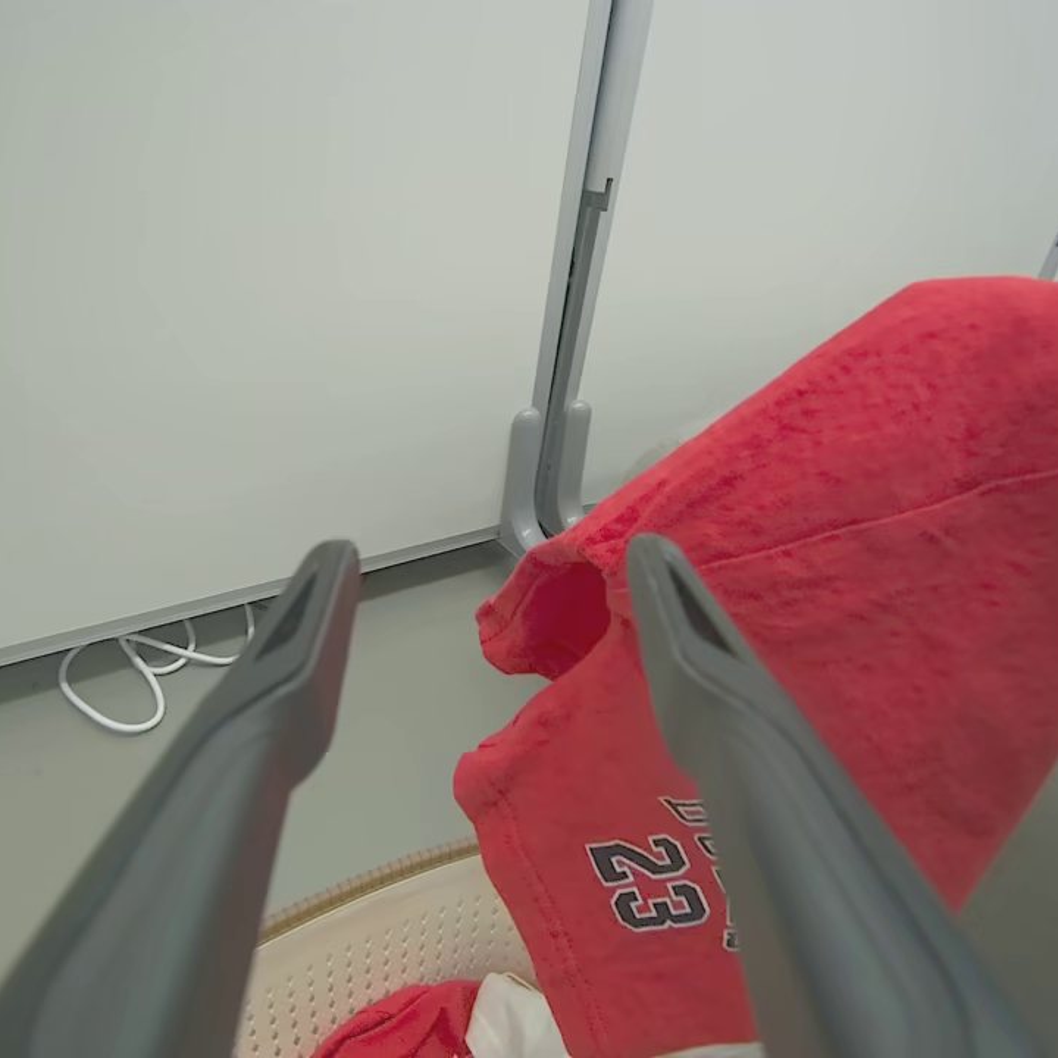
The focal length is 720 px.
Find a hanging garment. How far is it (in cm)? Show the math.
Location: (867, 588)
Opposite edges: (706, 429), (1001, 847)
Size in pixels = sqrt((1001 - 706)^2 + (847 - 429)^2) = 512 px
True size: about 13.5 cm
Distance = focal length * true size / size in pixels = 720 * 13.5 / 512 = 19.0 cm
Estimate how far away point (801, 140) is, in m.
0.876
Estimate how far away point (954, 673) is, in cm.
17.6
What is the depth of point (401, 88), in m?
0.619
